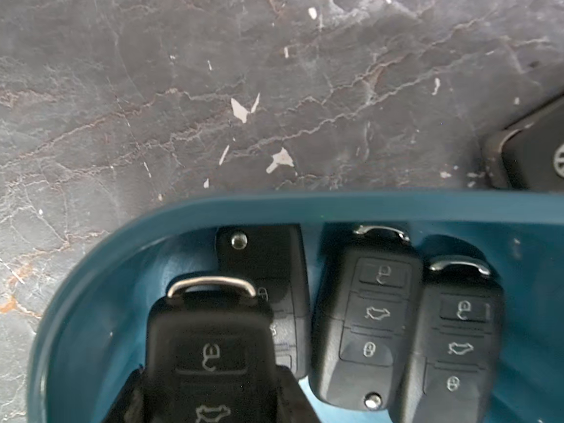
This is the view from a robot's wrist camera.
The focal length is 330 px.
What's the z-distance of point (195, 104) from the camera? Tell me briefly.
Somewhere near 12.4 cm.

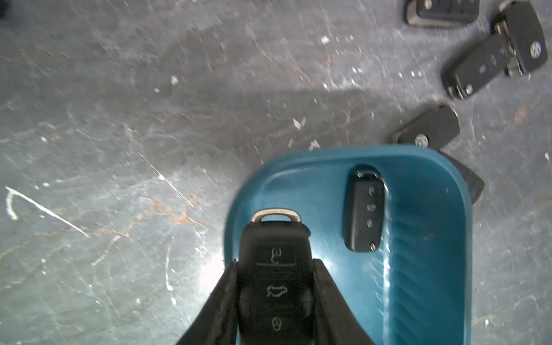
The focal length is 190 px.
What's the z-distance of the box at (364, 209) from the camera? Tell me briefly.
Somewhere near 17.0 cm.

